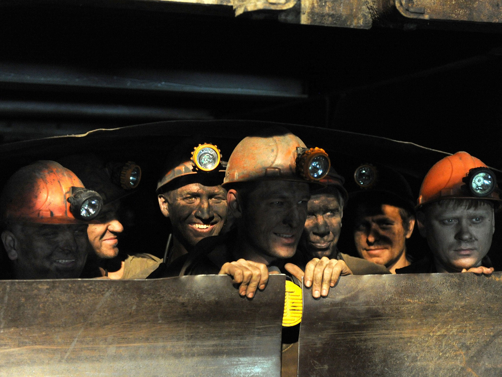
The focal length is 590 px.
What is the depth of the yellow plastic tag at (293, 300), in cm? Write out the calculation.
Edge pixels: (291, 281), (287, 326)
Real span: about 18.0 cm
Span in pixels = sqrt((291 - 287)^2 + (326 - 281)^2) = 45 px
Depth = focal length * real span / span in pixels = 590 * 18.0 / 45 = 236.0 cm
